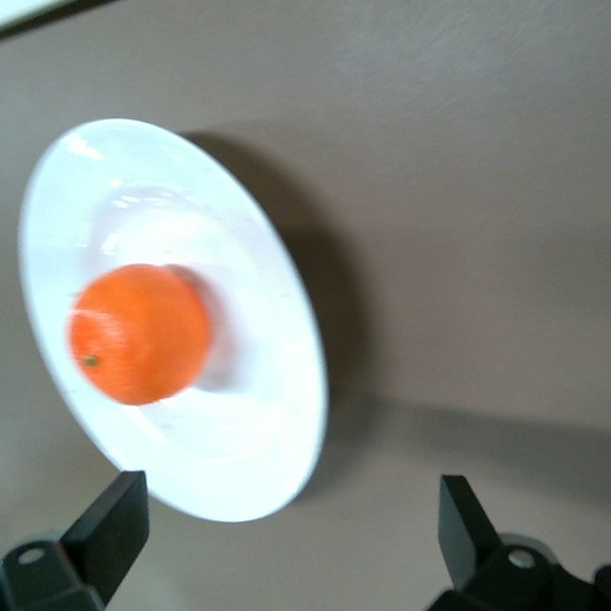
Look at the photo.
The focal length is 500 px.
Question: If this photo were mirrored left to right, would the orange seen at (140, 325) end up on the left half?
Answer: no

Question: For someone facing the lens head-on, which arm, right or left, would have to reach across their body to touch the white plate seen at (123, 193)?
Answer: left

